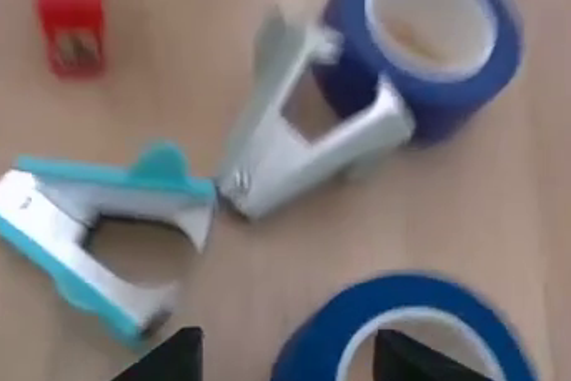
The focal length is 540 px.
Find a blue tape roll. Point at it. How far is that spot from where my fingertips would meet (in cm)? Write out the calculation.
Where the fingertips would meet: pixel (294, 353), depth ≈ 10.9 cm
Blue tape roll: pixel (441, 98), depth ≈ 15.2 cm
Forward = object depth − fingertip depth = 15.2 − 10.9 = 4.3 cm
Right of the fingertips ≈ 4.6 cm
Down from the fingertips ≈ -6.4 cm
Straight-line distance = √(forward² + right² + down²) = √(4.3² + 4.6² + (-6.4)²) = 9.0 cm
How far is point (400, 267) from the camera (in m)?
0.159
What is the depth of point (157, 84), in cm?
16.4
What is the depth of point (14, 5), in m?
0.164
